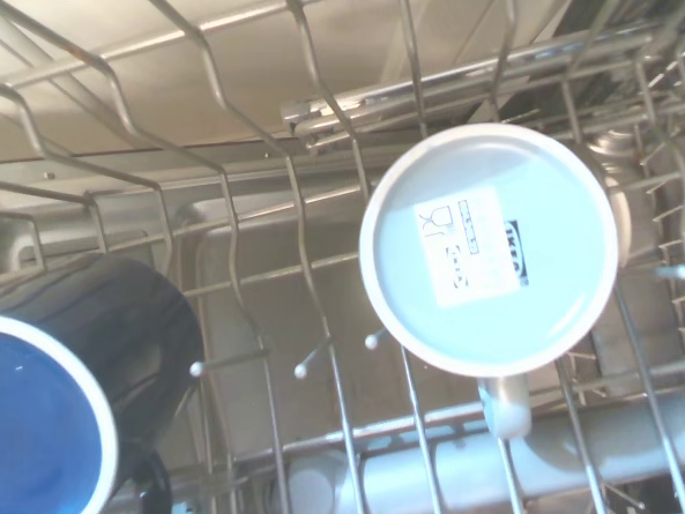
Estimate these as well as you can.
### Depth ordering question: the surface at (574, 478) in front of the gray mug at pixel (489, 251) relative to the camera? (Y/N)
N

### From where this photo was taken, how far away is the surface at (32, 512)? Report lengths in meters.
0.231 meters

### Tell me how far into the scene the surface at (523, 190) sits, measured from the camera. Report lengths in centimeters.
21.0 centimeters

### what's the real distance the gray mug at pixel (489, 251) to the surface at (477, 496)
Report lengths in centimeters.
13.1 centimeters

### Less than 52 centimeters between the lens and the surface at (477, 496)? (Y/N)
Y

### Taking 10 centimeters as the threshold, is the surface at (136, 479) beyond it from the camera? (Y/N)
Y

